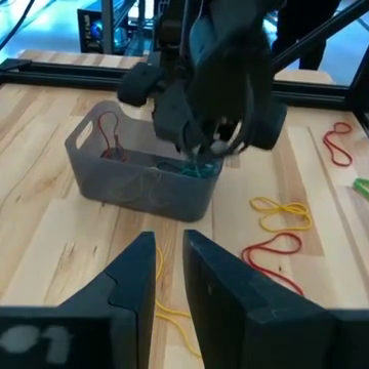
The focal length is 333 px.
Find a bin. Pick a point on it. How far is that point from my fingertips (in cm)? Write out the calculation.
Where the fingertips would meet: pixel (172, 245), depth ≈ 11.0 cm
Bin: pixel (142, 177), depth ≈ 39.4 cm
Forward = object depth - fingertip depth = 39.4 - 11.0 = 28.4 cm
Right of the fingertips ≈ -1.0 cm
Down from the fingertips ≈ -3.1 cm
Distance = √(forward² + right² + down²) = √(28.4² + (-1.0)² + (-3.1)²) = 28.6 cm
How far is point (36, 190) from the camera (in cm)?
47.3
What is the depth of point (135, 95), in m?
0.381
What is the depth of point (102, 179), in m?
0.422
